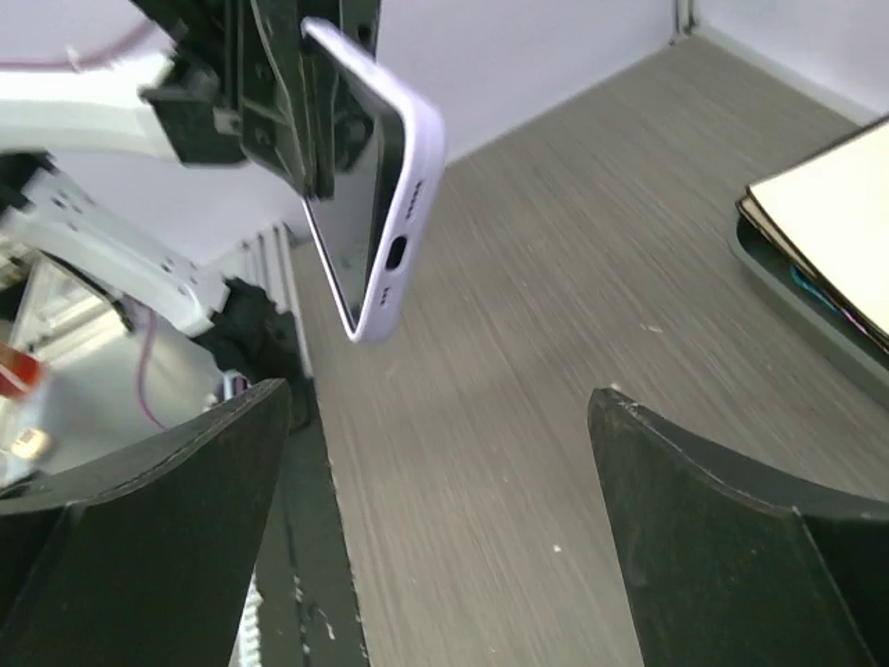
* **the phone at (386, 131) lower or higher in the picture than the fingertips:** higher
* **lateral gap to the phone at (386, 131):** left by 1.3 cm
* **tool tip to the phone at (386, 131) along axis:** 4.7 cm
